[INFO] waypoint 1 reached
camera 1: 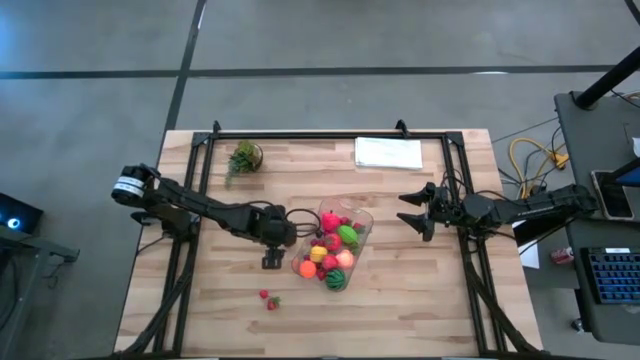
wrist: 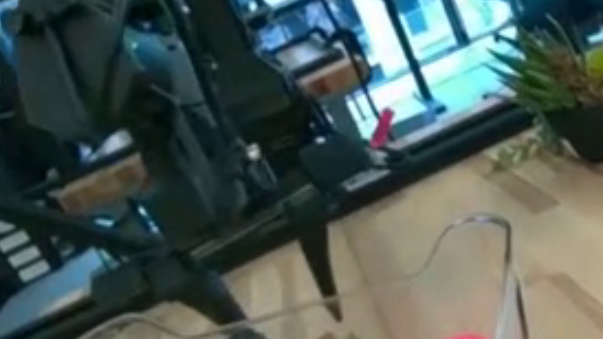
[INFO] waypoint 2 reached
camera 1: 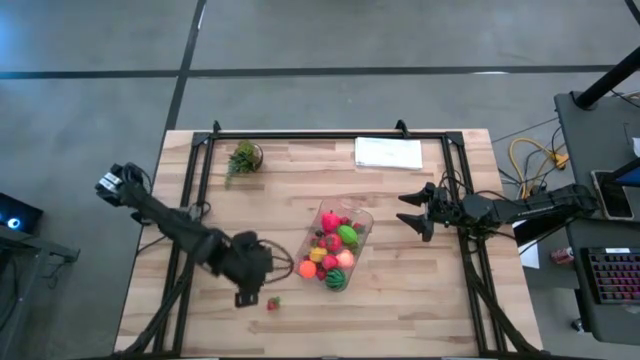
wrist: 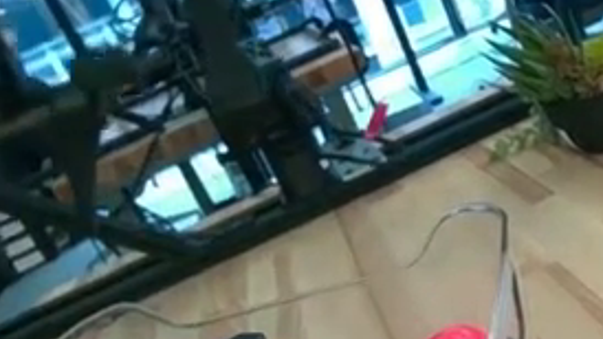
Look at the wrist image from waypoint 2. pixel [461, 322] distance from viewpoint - 428 mm.
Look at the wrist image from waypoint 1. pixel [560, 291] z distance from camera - 425 mm.
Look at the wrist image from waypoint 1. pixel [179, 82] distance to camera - 428 mm.
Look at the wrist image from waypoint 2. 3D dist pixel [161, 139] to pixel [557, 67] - 1371 mm.
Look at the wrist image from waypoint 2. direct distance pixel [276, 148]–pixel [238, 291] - 161 mm.
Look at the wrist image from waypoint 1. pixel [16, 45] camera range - 388 mm.
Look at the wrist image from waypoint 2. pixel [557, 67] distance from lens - 564 mm.
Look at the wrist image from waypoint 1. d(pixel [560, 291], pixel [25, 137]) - 1886 mm.
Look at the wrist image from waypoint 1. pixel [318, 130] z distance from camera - 712 mm.
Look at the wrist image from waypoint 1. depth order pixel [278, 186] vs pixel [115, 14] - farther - Pixel [278, 186].
